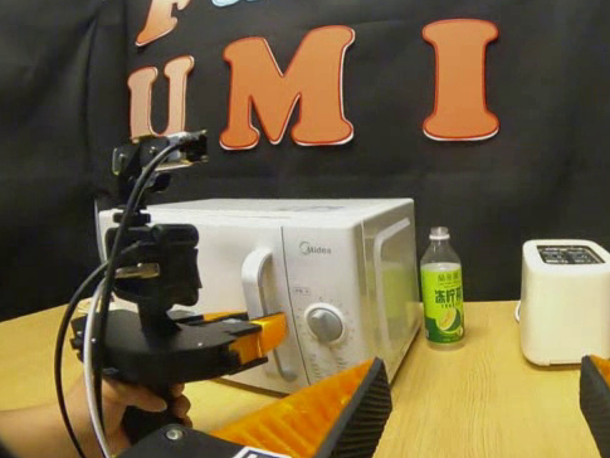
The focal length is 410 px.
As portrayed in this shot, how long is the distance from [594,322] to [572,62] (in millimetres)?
610

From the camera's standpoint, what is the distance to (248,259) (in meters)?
0.414

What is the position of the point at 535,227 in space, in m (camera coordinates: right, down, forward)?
(0.455, 0.002, 0.702)

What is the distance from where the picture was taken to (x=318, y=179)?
2.898ft

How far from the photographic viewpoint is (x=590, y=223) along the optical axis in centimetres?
64.6

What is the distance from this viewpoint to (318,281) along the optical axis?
0.406 meters

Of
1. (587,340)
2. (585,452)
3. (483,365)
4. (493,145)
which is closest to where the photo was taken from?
(585,452)

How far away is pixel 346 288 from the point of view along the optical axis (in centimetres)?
39.4

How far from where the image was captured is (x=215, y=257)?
466 millimetres

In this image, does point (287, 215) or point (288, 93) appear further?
point (288, 93)

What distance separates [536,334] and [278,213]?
0.359 m

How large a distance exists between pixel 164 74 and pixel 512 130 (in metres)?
0.982

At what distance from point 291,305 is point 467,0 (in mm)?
768

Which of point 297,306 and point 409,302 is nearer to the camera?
point 297,306

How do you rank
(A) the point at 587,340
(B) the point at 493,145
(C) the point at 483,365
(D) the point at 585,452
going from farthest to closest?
(B) the point at 493,145 → (C) the point at 483,365 → (A) the point at 587,340 → (D) the point at 585,452

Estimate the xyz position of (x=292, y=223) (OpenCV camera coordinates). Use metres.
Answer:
(-0.013, -0.006, 0.414)

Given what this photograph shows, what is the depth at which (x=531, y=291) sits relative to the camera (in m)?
0.428

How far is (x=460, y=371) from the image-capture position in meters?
0.484

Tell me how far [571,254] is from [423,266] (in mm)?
216

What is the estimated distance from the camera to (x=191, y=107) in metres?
1.022

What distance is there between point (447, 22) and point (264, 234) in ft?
2.148

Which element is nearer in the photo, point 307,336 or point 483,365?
point 307,336

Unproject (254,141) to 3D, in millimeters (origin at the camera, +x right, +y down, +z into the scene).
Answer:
(-131, -226, 941)
